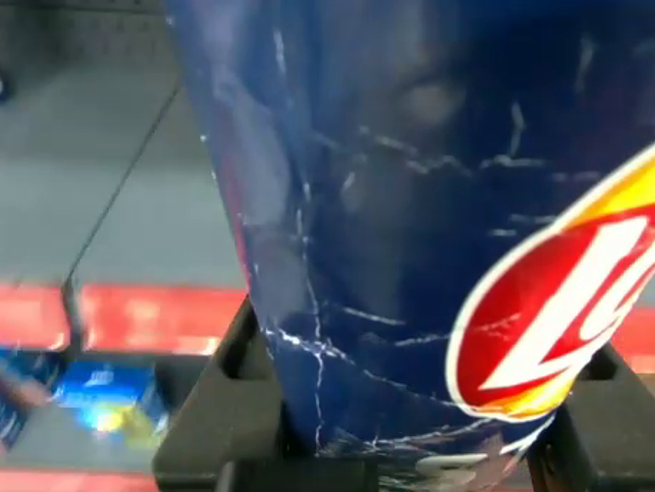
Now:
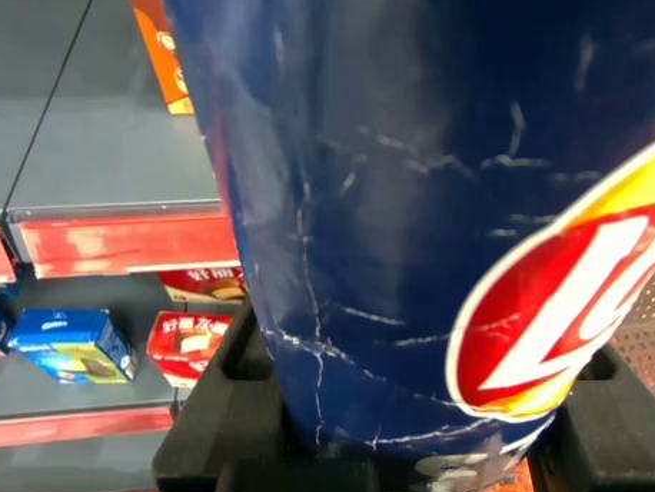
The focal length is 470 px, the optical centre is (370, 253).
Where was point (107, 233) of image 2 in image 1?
[162, 308]
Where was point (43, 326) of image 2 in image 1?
[90, 380]
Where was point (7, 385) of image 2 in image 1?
[46, 436]
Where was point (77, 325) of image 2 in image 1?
[122, 381]
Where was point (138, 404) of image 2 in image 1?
hidden
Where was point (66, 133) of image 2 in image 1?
[138, 204]
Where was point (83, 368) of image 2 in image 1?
[120, 425]
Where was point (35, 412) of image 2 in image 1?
[67, 466]
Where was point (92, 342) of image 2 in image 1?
[132, 401]
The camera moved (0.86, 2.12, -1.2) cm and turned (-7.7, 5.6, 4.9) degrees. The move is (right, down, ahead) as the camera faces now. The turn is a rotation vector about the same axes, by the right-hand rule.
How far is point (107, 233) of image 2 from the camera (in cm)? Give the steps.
Match in image 1: (162, 308)
Lens distortion: small
Corrected for the turn = (162, 308) rotated by (7.7, -5.6, -4.9) degrees = (110, 266)
Parallax in y = 266 - 233 = 33 px
Pixels from centre = 266 - 253 = 13 px
Depth = (focal length × move down - pixels from centre × move ahead) / parallax = (470 × 2.12 - 13 × (-1.2)) / 33 = (996.4 - (-15.6)) / 33 = 1012 / 33 = 30.7 cm
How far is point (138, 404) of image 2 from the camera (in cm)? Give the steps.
Match in image 1: hidden, so can't triangulate
Depth ≈ 60.8 cm
